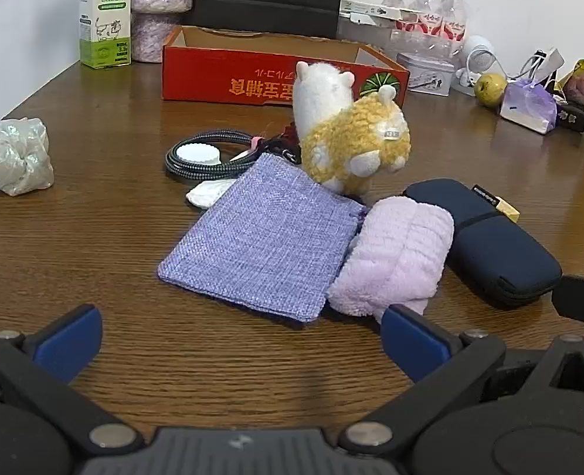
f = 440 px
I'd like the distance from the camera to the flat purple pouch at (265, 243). The depth is 0.277 meters.
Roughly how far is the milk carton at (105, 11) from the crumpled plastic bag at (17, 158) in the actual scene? Close to 0.458 meters.
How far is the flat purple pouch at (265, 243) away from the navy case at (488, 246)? Best guess: 0.152 meters.
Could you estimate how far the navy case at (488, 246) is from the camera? I'd say 0.281 meters.
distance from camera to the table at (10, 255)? The camera is 0.235 meters from the table at (10, 255).
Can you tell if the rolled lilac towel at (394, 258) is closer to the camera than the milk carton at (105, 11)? Yes.
